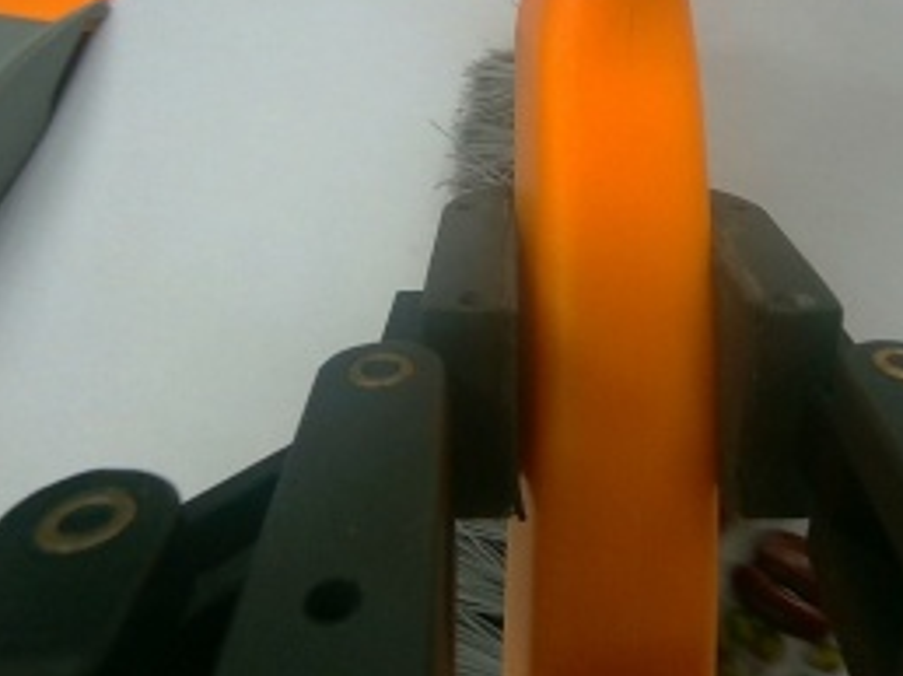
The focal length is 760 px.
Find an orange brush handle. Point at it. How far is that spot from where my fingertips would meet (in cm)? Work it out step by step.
Where the fingertips would meet: at (600, 317), depth ~ 11.2 cm
Orange brush handle: at (610, 576), depth ~ 8.3 cm
Ahead = object depth - fingertip depth = 8.3 - 11.2 = -2.9 cm
Right of the fingertips ~ -0.1 cm
Down from the fingertips ~ 2.6 cm
Total distance = sqrt(ahead**2 + right**2 + down**2) = sqrt((-2.9)**2 + (-0.1)**2 + 2.6**2) = 3.9 cm
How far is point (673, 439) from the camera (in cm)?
8.5
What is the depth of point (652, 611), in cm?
8.3
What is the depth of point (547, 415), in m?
0.086
